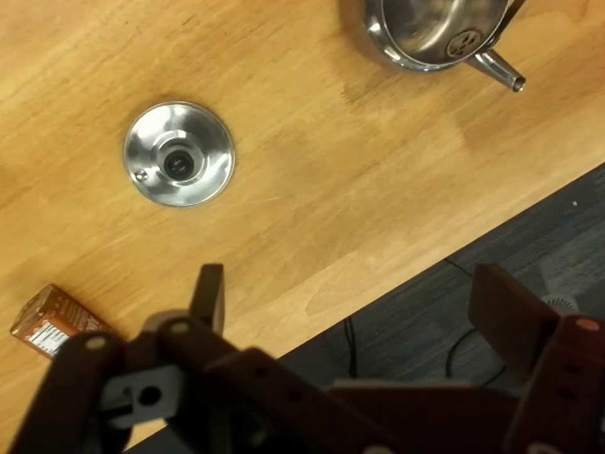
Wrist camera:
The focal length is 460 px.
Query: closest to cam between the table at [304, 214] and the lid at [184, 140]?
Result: the lid
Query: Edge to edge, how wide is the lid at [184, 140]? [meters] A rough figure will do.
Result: That'd be about 0.10 m.
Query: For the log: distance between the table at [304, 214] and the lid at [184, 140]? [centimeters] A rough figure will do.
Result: 14 cm
